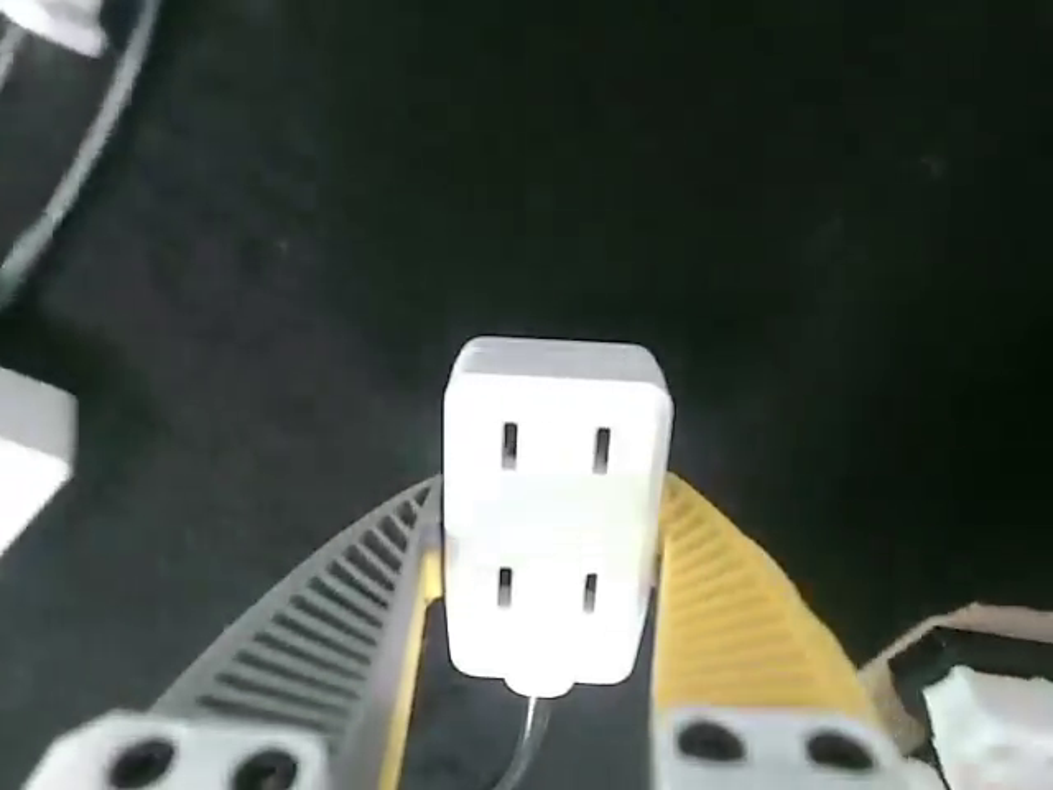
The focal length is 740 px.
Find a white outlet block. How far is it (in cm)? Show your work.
Location: (556, 427)
Edges: (444, 513), (657, 524)
Size in pixels = sqrt((657 - 444)^2 + (524 - 513)^2) = 213 px
Real size ≈ 3.1 cm
Distance from the camera = focal length * real size / size in pixels = 740 * 3.1 / 213 = 10.8 cm
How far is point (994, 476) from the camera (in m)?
0.123
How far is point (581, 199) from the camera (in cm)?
11.1
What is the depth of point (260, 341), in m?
0.123
